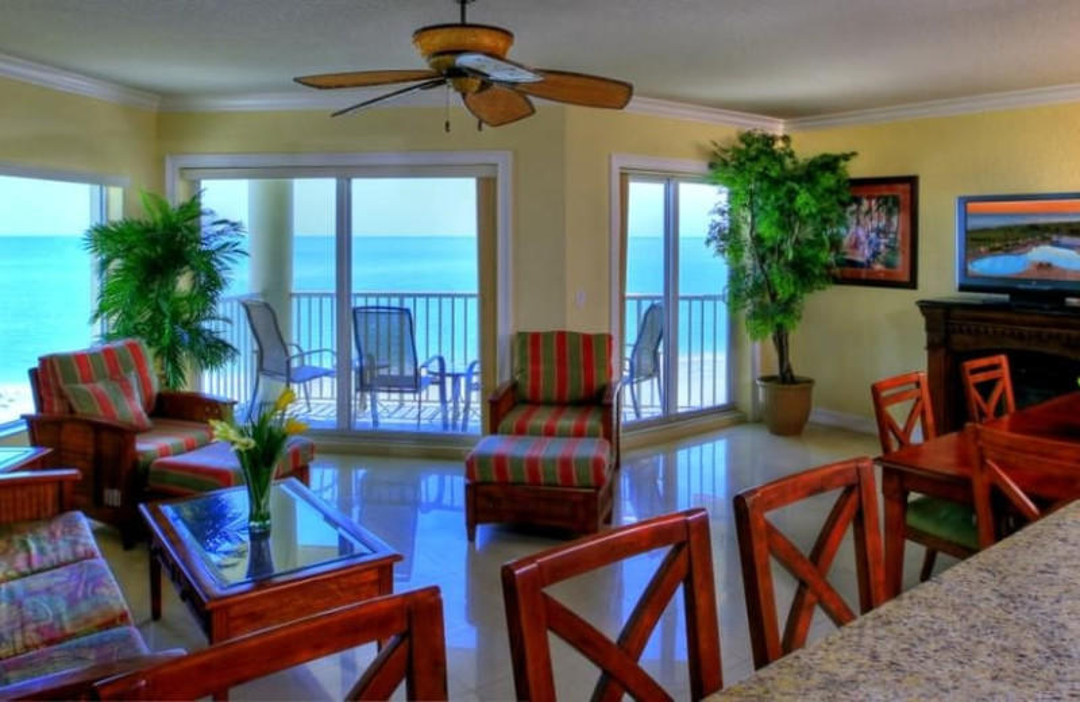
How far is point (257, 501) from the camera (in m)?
2.96
